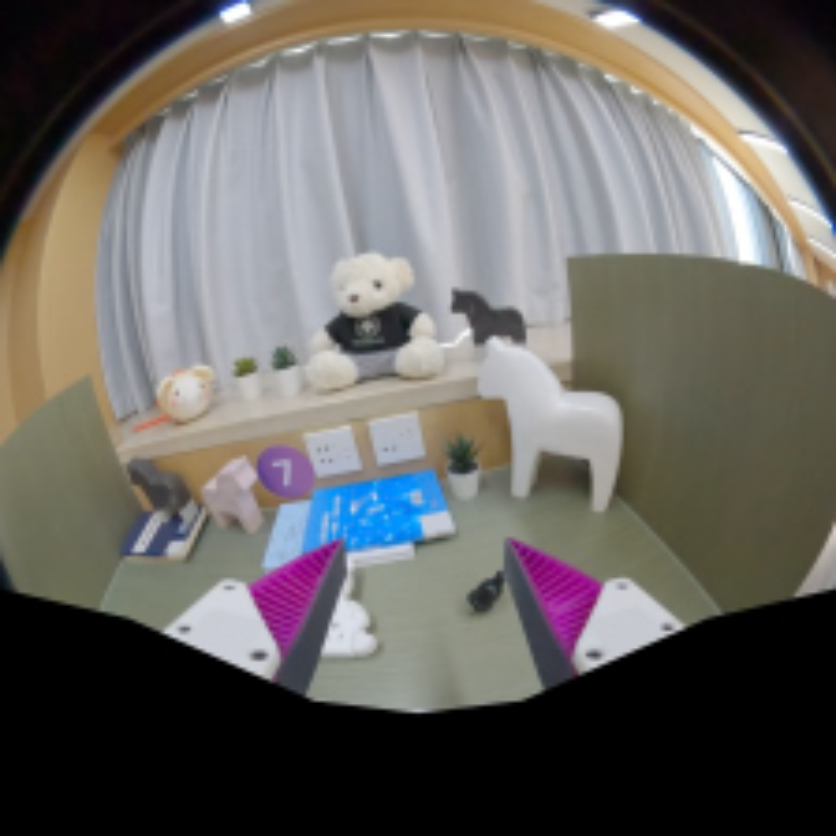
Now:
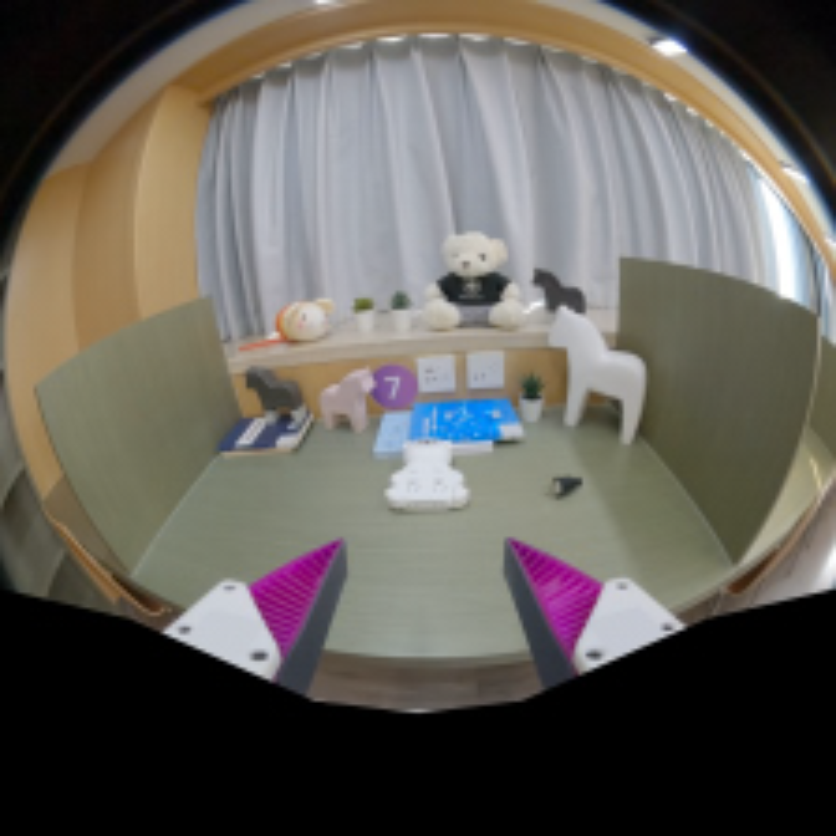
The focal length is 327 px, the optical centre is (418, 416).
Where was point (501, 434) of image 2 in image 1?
[423, 532]
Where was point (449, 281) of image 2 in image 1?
[340, 324]
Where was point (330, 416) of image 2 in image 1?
[218, 514]
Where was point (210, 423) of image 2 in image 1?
[108, 525]
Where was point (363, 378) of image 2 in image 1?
[239, 472]
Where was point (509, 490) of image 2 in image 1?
[436, 621]
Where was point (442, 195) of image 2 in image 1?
[338, 216]
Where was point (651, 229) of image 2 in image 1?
[596, 224]
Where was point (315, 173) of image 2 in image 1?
[199, 211]
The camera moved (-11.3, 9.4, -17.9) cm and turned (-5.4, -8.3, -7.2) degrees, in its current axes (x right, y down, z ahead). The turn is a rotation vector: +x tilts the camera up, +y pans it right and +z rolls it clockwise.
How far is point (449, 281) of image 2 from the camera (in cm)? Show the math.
Same point in image 1: (340, 324)
Lens distortion: too large to triangulate
Depth by eye ≈ 76.5 cm
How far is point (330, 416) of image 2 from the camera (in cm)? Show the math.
Same point in image 1: (218, 514)
Lens distortion: too large to triangulate
Depth by eye ≈ 77.6 cm
